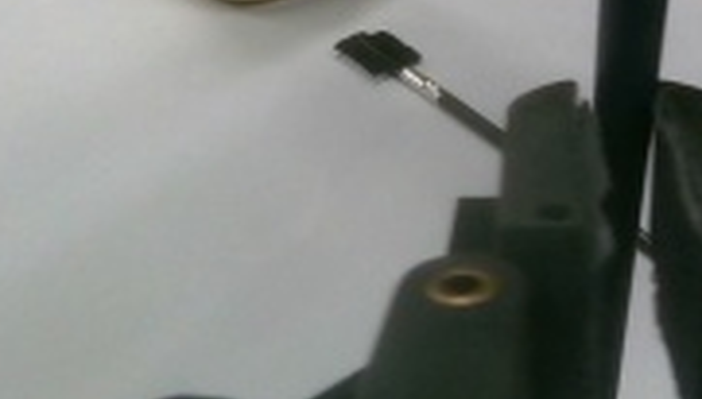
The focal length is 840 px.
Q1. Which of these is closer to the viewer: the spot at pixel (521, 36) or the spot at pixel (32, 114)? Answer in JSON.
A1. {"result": "spot at pixel (32, 114)"}

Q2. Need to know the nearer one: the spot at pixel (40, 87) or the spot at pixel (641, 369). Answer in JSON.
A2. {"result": "spot at pixel (641, 369)"}

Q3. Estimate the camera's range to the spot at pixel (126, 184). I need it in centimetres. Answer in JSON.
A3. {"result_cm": 27.0}

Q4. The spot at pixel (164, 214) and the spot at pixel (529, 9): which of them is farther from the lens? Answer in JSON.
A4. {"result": "spot at pixel (529, 9)"}

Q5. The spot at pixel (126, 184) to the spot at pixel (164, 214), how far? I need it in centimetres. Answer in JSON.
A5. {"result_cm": 1.8}

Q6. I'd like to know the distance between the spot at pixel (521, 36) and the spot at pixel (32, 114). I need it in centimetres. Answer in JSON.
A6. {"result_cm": 18.2}

